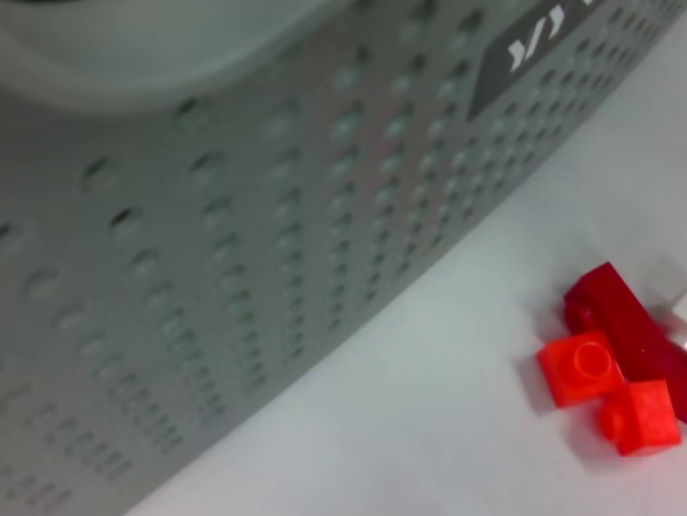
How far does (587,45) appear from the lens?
0.514 ft

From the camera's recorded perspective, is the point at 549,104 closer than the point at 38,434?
No

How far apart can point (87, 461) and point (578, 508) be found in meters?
0.123

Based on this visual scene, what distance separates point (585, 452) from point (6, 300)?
0.164 meters

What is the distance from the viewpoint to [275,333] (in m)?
0.151

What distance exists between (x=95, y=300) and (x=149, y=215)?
0.53 inches

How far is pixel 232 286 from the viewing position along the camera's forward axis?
0.117 metres

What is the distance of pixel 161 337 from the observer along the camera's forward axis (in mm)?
114

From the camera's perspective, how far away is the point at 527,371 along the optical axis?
0.700ft

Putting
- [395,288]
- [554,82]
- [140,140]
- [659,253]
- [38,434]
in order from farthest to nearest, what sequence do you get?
[659,253] > [395,288] > [554,82] > [38,434] > [140,140]

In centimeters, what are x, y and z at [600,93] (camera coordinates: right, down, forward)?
(6.3, -4.0, 20.5)

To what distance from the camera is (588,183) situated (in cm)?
23.4

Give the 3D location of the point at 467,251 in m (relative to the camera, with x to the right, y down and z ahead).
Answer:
(0.034, -0.002, 0.225)

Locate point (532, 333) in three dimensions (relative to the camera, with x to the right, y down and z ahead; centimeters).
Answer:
(5.0, 2.0, 21.7)

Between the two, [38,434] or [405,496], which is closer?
[38,434]

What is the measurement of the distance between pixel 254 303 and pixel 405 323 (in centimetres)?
9.3

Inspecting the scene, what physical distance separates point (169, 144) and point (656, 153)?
0.194 m

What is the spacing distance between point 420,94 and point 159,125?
4.7cm

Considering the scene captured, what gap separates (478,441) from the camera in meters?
0.206

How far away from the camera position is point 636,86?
246 mm

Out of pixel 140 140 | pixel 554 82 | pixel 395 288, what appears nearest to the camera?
pixel 140 140

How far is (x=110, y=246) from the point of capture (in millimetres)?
85
